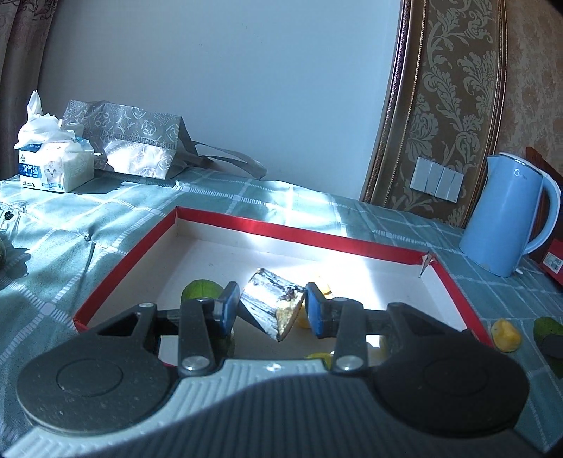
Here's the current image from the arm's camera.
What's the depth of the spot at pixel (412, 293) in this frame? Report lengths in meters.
0.262
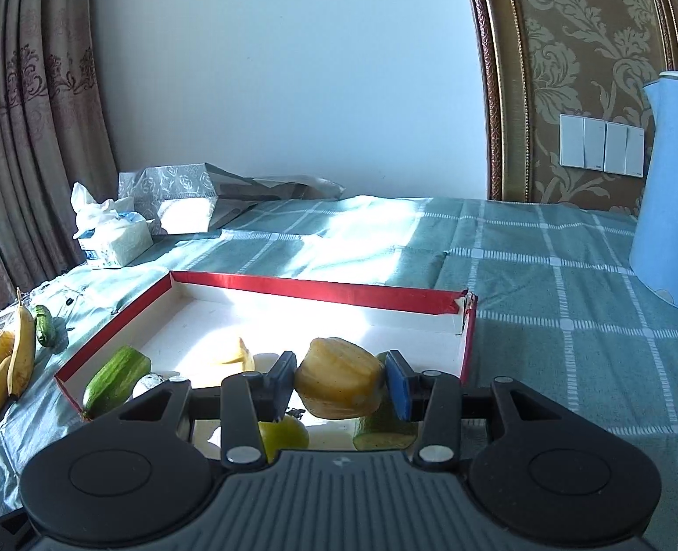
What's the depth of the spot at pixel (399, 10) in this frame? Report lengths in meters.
0.453
